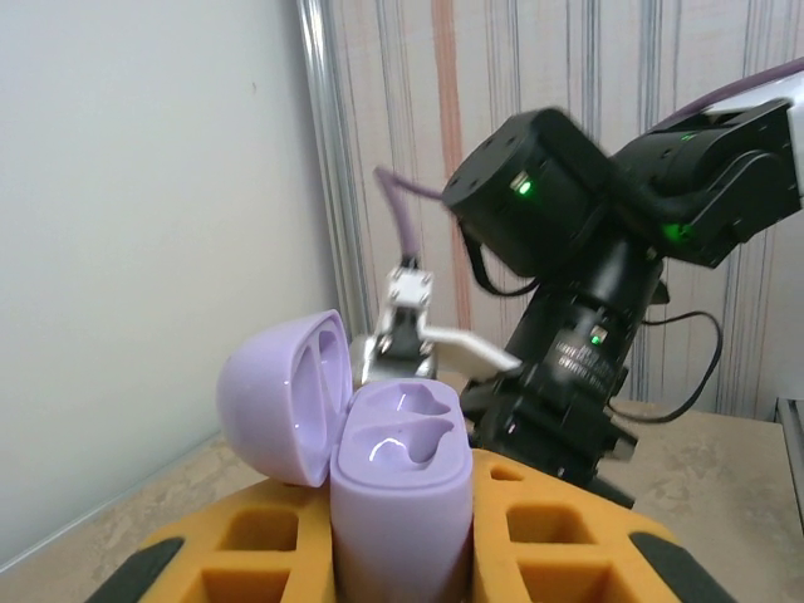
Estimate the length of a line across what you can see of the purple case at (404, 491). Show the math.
Physical size ≈ 1.9 cm
Edges: (331, 491), (471, 491)
Size in pixels = 471 − 331 = 140 px
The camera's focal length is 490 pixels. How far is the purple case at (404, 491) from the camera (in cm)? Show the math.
Depth = focal length × physical size ÷ size in pixels = 490 × 1.9 ÷ 140 = 6.7 cm
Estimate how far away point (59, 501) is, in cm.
66.0
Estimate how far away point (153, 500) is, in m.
0.618
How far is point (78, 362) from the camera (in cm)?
66.4
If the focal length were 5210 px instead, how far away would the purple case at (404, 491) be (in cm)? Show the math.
Depth = focal length × physical size ÷ size in pixels = 5210 × 1.9 ÷ 140 = 70.7 cm
